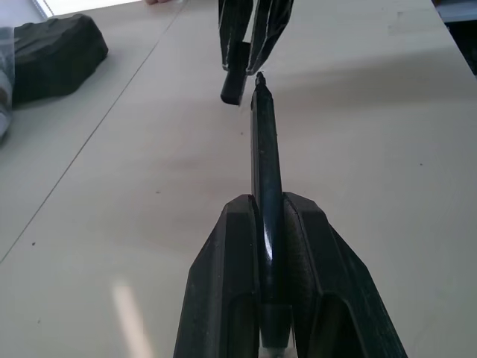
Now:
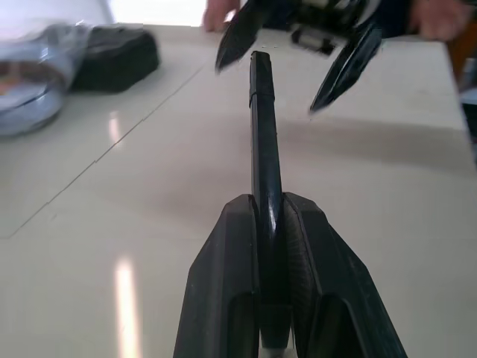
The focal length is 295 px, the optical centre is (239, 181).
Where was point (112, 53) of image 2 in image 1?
[48, 50]
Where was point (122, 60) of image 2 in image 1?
[61, 56]
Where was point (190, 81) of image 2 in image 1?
[145, 63]
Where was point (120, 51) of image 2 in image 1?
[56, 47]
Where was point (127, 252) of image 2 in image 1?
[118, 276]
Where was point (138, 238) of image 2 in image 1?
[127, 256]
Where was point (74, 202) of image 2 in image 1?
[47, 231]
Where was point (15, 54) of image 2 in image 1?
out of view
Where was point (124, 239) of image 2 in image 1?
[112, 261]
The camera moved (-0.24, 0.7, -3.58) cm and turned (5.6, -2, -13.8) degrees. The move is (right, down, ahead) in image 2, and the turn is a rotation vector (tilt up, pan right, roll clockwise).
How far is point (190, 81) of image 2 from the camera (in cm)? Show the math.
In image 1: (145, 63)
Lens distortion: small
Without the rotation = (145, 63) rotated by (-5.6, 2, 13.8) degrees = (185, 79)
Shift in x = 185 − 190 = -5 px, too small to triangulate
Depth ≈ 48.7 cm
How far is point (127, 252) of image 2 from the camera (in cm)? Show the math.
In image 1: (118, 276)
Lens distortion: small
Without the rotation = (118, 276) rotated by (-5.6, 2, 13.8) degrees = (103, 275)
Shift in x = 103 − 127 = -24 px
Pixels from centre = 103 − 239 = -136 px
Depth = (focal length × move right − pixels from centre × move ahead) / shift = (295 × (-0.24) − (-136) × (-3.58)) / (-24) = (-70.8 − 486.88) / (-24) = -557.68 / (-24) = 23.2 cm
